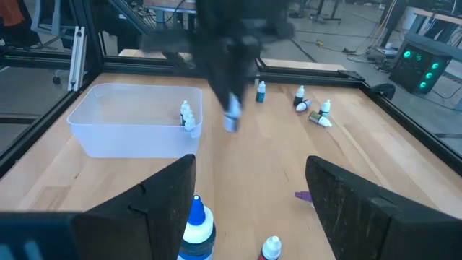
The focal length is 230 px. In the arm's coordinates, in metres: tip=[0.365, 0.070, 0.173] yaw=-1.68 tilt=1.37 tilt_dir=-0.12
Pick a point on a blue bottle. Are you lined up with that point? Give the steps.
Blue bottle: pixel (195, 224)
Spot straight below the gripper: below the picture
Gap right in the picture: about -0.031 m
Gap up in the picture: about 0.029 m
Picture right, in the arm's axes = (cos(yaw), sin(yaw)) = (cos(-1.68), sin(-1.68)) = (-0.109, -0.994)
Picture up, in the arm's axes = (-sin(yaw), cos(yaw)) = (0.994, -0.109)
Move = gap right * picture right + gap up * picture up = -0.031 * (-0.109, -0.994) + 0.029 * (0.994, -0.109) = (0.032, 0.028) m
New position = tip + move = (0.365, 0.070) + (0.032, 0.028) = (0.397, 0.098) m
Length of the move = sqrt(0.032^2 + 0.028^2) = 0.043 m
Lined up (within 0.02 m)? 0.043 >= 0.02, so no
